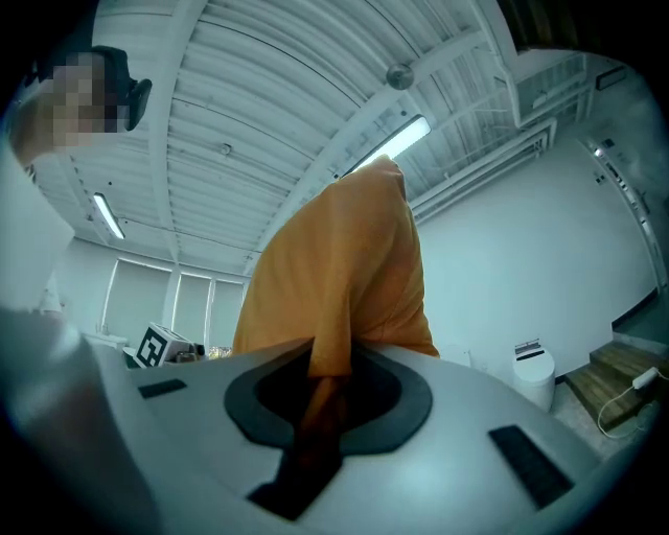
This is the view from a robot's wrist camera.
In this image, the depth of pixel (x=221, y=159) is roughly 1.4 m.
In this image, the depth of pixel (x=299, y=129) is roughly 1.3 m.
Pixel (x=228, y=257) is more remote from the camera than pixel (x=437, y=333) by 1.7 m.
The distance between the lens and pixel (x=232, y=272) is 3.7 m.
